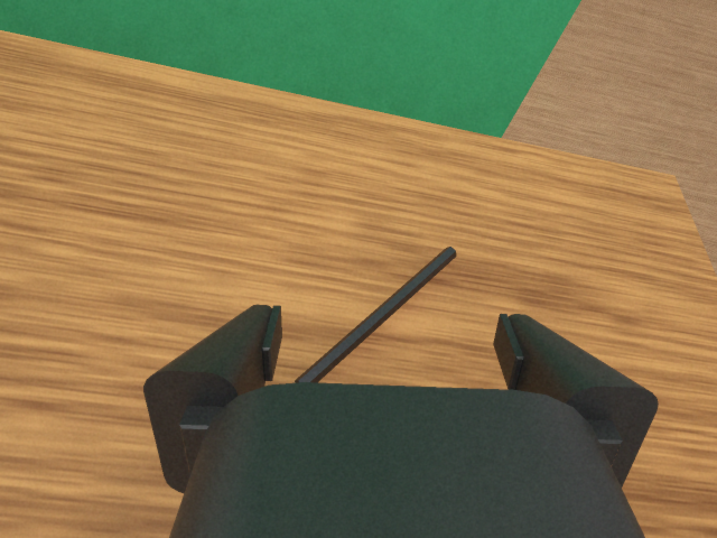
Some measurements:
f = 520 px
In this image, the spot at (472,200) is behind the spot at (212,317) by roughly 58 millimetres.
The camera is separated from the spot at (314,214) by 206 millimetres.
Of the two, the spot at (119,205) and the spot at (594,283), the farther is the spot at (594,283).
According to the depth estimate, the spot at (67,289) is 167 millimetres from the camera.
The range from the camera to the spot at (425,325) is 189 millimetres.
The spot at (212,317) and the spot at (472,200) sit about 124 millimetres from each other.
